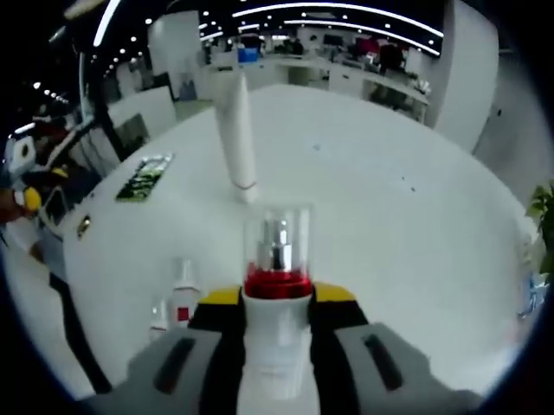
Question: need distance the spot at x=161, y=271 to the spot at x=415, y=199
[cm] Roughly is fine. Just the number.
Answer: 44

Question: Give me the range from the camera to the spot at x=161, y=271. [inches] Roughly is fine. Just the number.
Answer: 8

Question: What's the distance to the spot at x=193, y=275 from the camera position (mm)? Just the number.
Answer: 180

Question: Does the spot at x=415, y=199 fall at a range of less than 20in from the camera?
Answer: Yep

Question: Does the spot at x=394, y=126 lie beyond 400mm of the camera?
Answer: Yep

